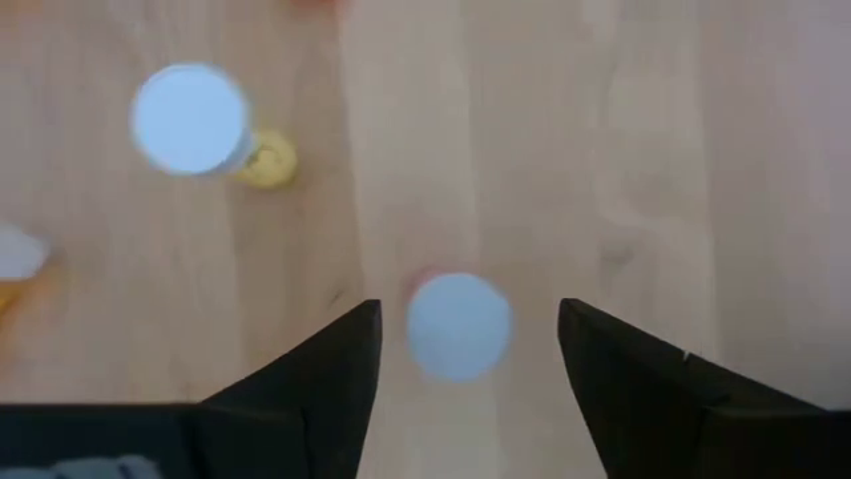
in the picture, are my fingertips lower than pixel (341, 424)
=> no
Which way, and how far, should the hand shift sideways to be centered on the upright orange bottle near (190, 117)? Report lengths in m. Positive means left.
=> 0.07
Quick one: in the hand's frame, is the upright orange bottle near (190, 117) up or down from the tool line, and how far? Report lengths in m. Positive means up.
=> 0.05
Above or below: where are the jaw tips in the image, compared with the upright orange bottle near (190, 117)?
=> below
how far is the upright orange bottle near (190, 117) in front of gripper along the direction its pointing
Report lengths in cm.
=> 1
